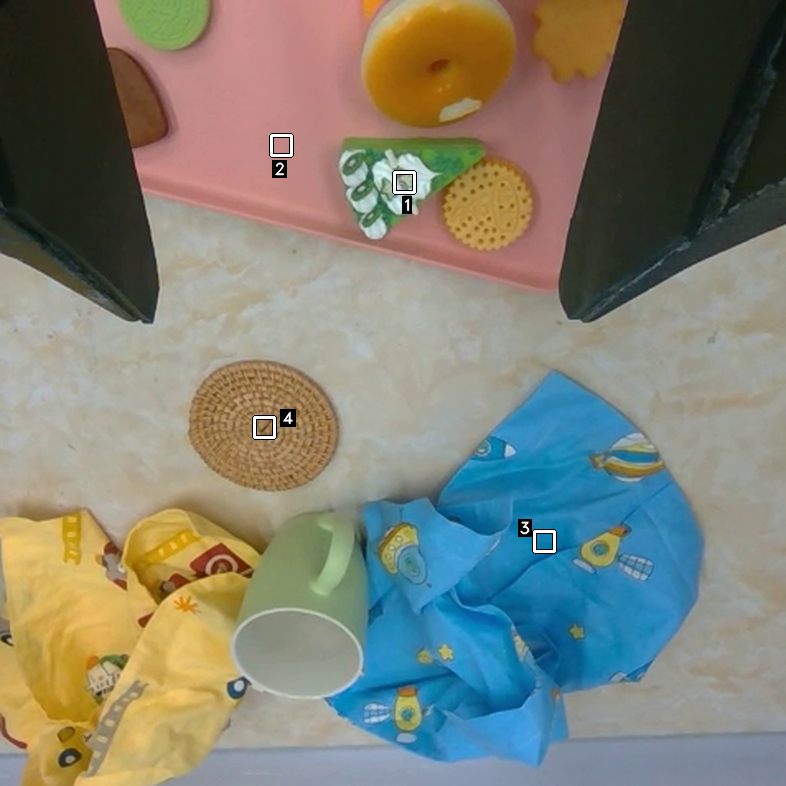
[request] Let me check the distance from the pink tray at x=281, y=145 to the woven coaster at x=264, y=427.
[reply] ~17.9 cm
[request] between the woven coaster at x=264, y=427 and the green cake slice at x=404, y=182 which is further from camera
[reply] The woven coaster
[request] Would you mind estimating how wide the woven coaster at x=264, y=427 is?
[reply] ~10.0 cm
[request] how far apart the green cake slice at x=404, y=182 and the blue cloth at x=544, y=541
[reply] ~26.3 cm
